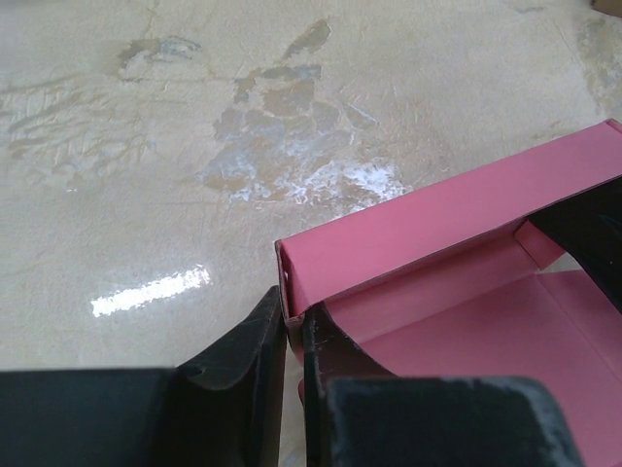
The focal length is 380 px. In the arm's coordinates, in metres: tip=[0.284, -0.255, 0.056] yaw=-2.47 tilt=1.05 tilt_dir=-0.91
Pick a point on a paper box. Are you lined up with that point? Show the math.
Paper box: at (429, 276)
Where the gripper would land, going straight down: (296, 299)
Offset right in the picture ≈ 0.066 m
Offset up in the picture ≈ 0.013 m
Picture right, in the arm's axes = (cos(yaw), sin(yaw)) = (cos(-2.47), sin(-2.47)) = (-0.783, -0.622)
Picture up, in the arm's axes = (-sin(yaw), cos(yaw)) = (0.622, -0.783)
Move = offset right × picture right + offset up × picture up = 0.066 × (-0.783, -0.622) + 0.013 × (0.622, -0.783) = (-0.044, -0.051) m
Target = tip + move = (0.284, -0.255) + (-0.044, -0.051) = (0.240, -0.306) m
Distance to move = √((-0.044)² + (-0.051)²) = 0.067 m
Lined up (within 0.02 m)? 0.067 ≥ 0.02, so no
